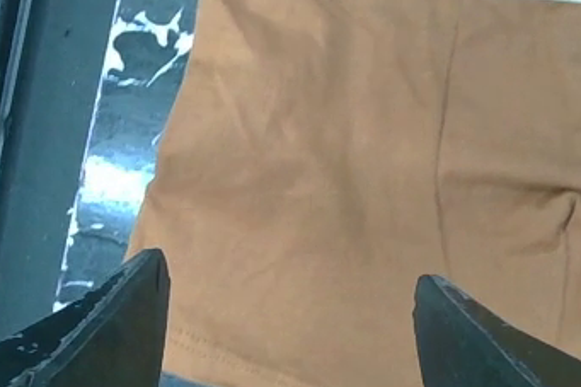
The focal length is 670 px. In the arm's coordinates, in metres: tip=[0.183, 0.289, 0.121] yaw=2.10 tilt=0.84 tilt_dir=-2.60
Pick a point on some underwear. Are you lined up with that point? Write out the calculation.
Underwear: pixel (554, 108)
Going straight down, the gripper lands at: (292, 244)
Offset right in the image ~ 0.099 m
Offset up in the image ~ 0.050 m
Image right, in the arm's axes = (cos(yaw), sin(yaw)) = (cos(2.10), sin(2.10)) = (-0.505, 0.863)
Image up, in the arm's axes = (-sin(yaw), cos(yaw)) = (-0.863, -0.505)
Move = offset right * image right + offset up * image up = 0.099 * (-0.505, 0.863) + 0.050 * (-0.863, -0.505) = (-0.093, 0.060) m
New position = tip + move = (0.183, 0.289) + (-0.093, 0.060) = (0.090, 0.349) m
Length of the move = sqrt((-0.093)**2 + 0.060**2) = 0.111 m
Lined up (within 0.02 m)? 0.111 >= 0.02, so no
